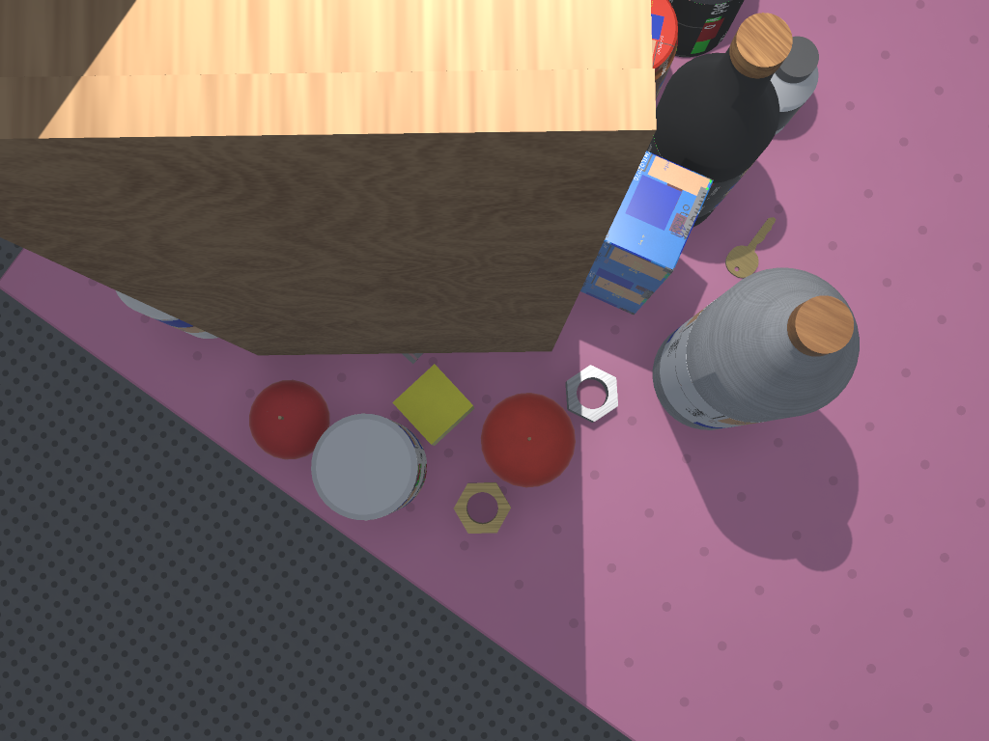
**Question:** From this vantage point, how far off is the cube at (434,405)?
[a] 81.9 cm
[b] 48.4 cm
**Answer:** a

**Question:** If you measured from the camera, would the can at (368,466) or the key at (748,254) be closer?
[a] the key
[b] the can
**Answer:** b

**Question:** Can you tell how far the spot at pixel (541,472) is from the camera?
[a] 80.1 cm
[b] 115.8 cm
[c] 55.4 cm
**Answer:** a

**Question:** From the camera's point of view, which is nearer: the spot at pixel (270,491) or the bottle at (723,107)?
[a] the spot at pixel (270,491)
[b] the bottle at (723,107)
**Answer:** b

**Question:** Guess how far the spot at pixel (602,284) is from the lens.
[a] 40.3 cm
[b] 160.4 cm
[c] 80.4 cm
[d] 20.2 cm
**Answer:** c

